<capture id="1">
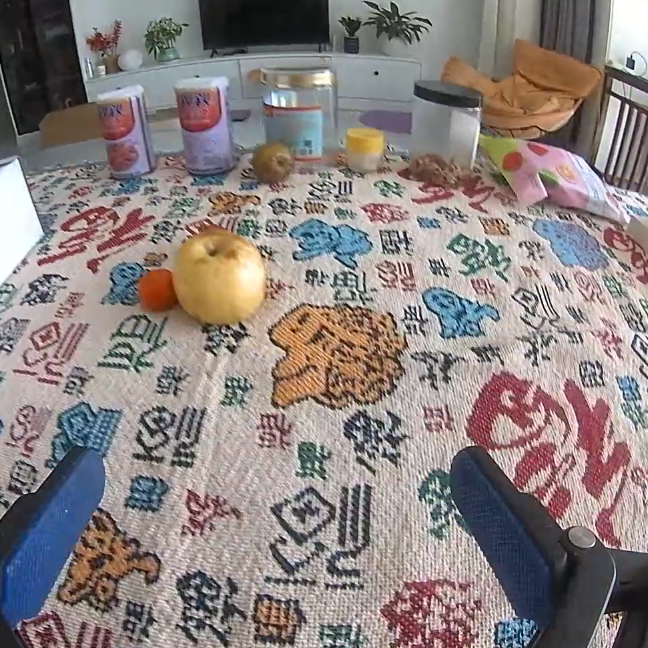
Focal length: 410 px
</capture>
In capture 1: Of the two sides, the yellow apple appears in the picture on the left.
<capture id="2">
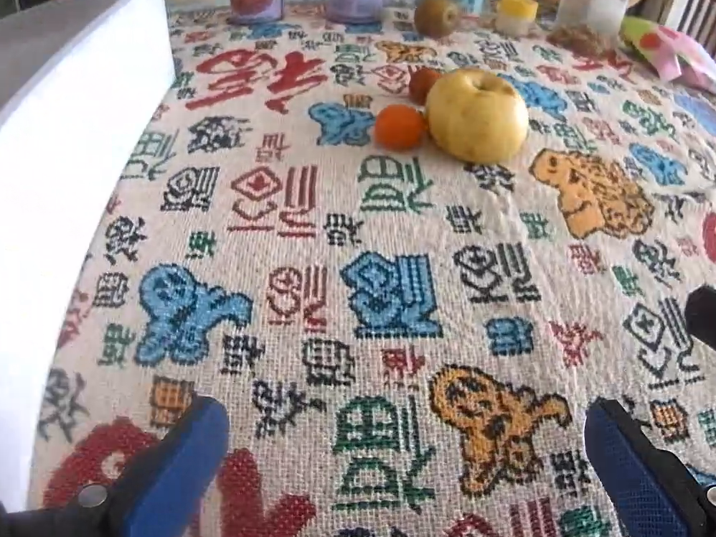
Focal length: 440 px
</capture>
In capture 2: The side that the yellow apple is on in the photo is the right.
